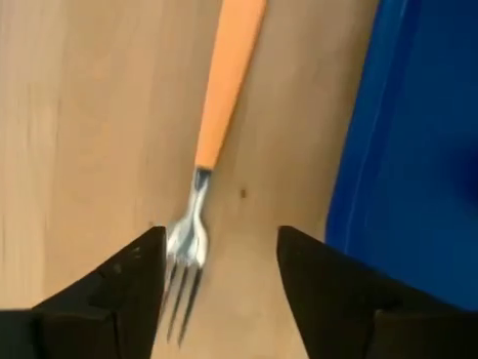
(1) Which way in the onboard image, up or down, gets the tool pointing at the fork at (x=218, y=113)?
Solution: Up.
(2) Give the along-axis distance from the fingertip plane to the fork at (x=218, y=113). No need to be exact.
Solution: Roughly 68mm.
